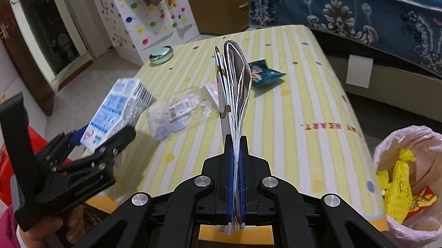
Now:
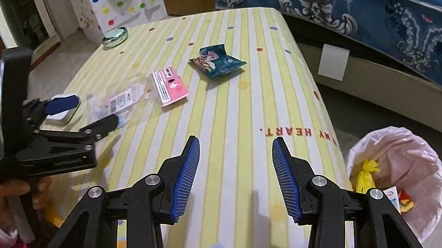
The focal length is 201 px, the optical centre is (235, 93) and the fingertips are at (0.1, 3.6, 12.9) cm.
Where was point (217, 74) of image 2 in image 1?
[262, 84]
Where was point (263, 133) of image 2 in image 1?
[303, 128]
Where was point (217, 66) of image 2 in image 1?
[263, 77]
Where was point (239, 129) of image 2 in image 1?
[285, 126]
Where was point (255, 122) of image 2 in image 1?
[297, 121]
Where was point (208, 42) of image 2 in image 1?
[251, 58]
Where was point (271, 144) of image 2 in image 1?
[310, 136]
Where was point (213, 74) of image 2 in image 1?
[260, 84]
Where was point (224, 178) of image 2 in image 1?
[275, 165]
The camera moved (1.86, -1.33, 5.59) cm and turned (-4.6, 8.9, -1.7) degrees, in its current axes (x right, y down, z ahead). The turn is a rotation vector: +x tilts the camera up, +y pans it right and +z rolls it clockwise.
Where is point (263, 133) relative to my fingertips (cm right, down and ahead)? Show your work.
Same point in image 1: (303, 128)
Lens distortion: too large to triangulate
Depth ≈ 19.4 cm
Right of the camera = (x - centre x) · depth / focal length = (263 - 235) · 19.4 / 201 = 2.7 cm
Down from the camera = (y - centre y) · depth / focal length = (133 - 93) · 19.4 / 201 = 3.9 cm
Offset = (right, down, depth) - fingertips = (2.7, 3.9, 19.4) - (0.1, 3.6, 12.9) = (2.6, 0.3, 6.5) cm
If I closed now, would that point be between the fingertips? no
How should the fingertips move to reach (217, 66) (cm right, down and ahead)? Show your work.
Same point in image 1: (263, 77)
Lens distortion: too large to triangulate
Depth ≈ 25.7 cm
Right of the camera = (x - centre x) · depth / focal length = (217 - 235) · 25.7 / 201 = -2.3 cm
Down from the camera = (y - centre y) · depth / focal length = (66 - 93) · 25.7 / 201 = -3.5 cm
Offset = (right, down, depth) - fingertips = (-2.3, -3.5, 25.7) - (0.1, 3.6, 12.9) = (-2.4, -7.1, 12.8) cm
If I closed now, would that point be between the fingertips? no
